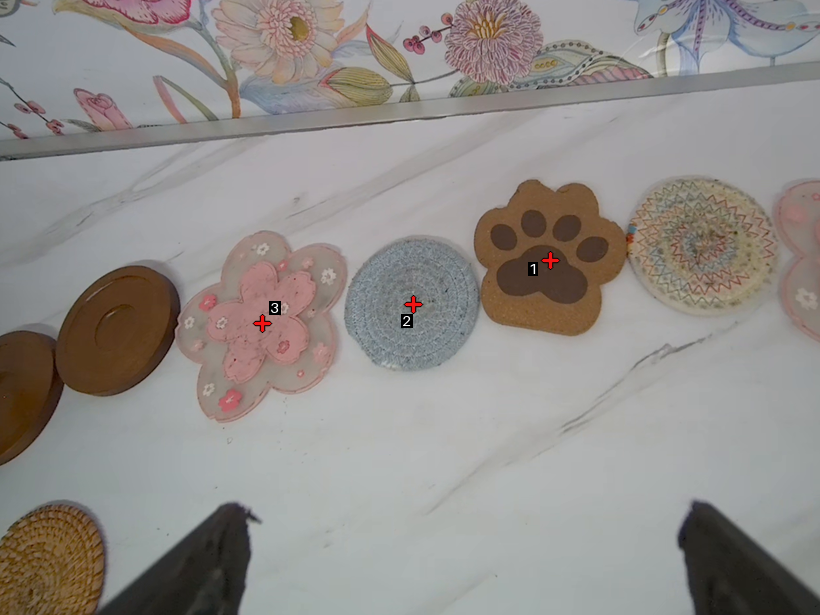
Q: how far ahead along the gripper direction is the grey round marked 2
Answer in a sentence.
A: Measured along the approach axis, the fingertips are short of the grey round marked 2 by 241 millimetres.
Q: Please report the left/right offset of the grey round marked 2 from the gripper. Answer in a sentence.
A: The off-center distance of the grey round marked 2 from the gripper centerline is 34 millimetres to the left.
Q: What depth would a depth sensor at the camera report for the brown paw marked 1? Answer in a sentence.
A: The distance from the camera to the brown paw marked 1 comes out to 343 millimetres.
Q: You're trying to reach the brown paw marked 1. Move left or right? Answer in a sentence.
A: In this image, the brown paw marked 1 sits on the gripper's right.
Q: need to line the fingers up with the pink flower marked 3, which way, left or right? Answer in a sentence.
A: To reach the pink flower marked 3, the hand has to go left.
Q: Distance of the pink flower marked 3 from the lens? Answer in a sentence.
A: In this image, the depth of the pink flower marked 3 is roughly 369 millimetres.
